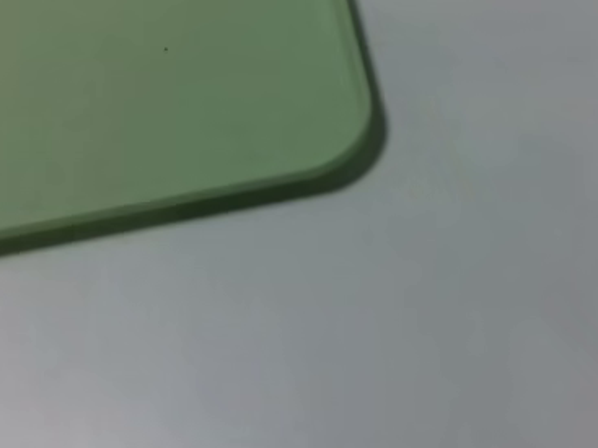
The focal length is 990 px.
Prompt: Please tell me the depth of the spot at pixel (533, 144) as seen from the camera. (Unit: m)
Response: 0.410

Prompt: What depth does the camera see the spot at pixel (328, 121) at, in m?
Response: 0.420

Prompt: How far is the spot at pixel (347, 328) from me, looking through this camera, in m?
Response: 0.381

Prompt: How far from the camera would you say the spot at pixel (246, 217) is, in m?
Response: 0.407

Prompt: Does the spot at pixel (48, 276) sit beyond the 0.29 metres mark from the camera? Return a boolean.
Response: True

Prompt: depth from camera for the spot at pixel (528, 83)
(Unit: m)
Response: 0.424

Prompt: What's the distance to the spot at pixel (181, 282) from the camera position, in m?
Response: 0.397

